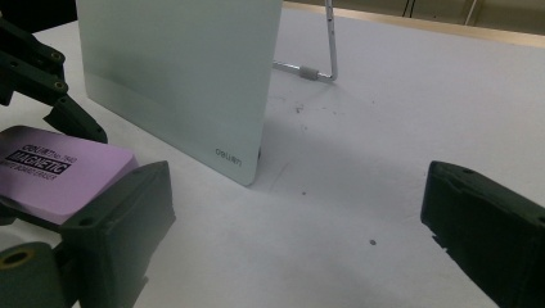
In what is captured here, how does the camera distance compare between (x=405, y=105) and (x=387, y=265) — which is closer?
(x=387, y=265)

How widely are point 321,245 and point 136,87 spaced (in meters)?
0.180

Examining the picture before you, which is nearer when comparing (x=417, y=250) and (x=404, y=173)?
(x=417, y=250)

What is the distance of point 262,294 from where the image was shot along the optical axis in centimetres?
12.6

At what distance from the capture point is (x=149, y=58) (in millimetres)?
198

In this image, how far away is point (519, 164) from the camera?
0.177 m

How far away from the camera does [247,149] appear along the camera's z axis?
0.546 feet

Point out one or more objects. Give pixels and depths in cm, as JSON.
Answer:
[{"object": "thin metal stand", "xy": [330, 45], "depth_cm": 23.2}, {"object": "board", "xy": [180, 71], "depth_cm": 18.2}, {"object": "eraser", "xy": [58, 172], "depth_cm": 15.3}]

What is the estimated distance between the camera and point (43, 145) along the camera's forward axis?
172mm

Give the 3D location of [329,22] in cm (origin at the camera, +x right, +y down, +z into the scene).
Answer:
(4.4, -10.1, 21.4)

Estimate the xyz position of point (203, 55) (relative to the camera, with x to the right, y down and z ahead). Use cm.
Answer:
(-4.1, -5.9, 16.7)

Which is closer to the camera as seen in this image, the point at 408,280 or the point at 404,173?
the point at 408,280

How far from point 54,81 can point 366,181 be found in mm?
206

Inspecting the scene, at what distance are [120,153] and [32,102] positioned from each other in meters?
0.190

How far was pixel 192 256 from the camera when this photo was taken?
14.2cm

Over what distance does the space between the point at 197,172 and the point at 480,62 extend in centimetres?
29.2

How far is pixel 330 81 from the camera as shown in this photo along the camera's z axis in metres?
0.269

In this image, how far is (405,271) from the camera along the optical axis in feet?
0.426
